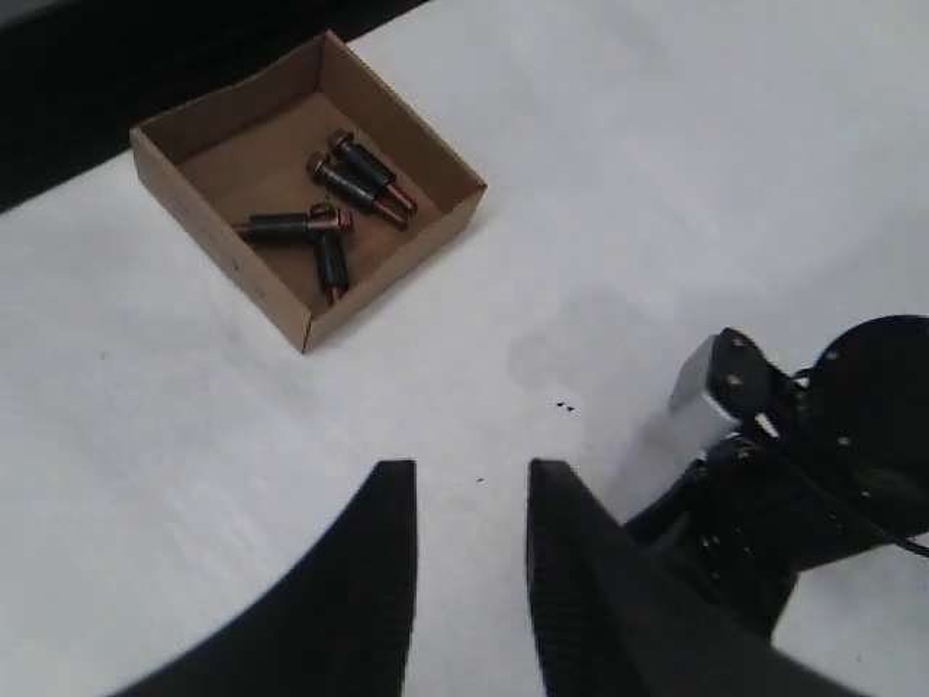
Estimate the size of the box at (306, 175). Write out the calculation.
Real span ~ 15.7 cm
Edges: (225, 88), (401, 277)
Apparent span = sqrt((401 - 225)**2 + (277 - 88)**2) = 258 px
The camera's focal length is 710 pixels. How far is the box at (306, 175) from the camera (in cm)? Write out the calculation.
Depth = focal length * real span / apparent span = 710 * 15.7 / 258 = 43.2 cm
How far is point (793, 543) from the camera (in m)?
0.304
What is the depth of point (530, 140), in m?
0.550
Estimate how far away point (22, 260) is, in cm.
40.8
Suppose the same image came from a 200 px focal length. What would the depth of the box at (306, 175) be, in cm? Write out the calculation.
Depth = focal length * real span / apparent span = 200 * 15.7 / 258 = 12.2 cm
